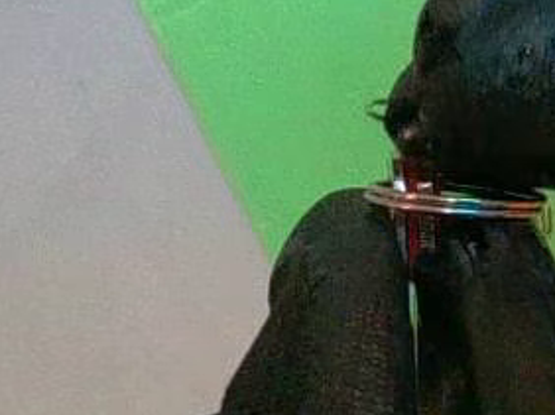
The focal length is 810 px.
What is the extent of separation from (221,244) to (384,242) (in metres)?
0.24

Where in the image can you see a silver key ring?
(461,203)

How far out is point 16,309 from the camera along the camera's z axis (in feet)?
1.13

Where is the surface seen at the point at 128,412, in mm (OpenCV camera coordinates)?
(-61, 85, 345)

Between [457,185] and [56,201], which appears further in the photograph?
[56,201]

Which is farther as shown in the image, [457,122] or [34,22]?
[34,22]

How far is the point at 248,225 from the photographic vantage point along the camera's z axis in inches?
12.62

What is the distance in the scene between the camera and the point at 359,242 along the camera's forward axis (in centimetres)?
8.1

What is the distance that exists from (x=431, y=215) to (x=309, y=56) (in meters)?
0.23

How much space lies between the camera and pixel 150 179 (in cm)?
32.5

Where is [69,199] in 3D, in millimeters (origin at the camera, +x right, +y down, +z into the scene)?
(-83, -4, 333)

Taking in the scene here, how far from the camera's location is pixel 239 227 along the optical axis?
32.2 cm

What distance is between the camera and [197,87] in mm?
314

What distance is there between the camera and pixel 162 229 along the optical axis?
328 mm

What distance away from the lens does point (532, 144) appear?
0.07m
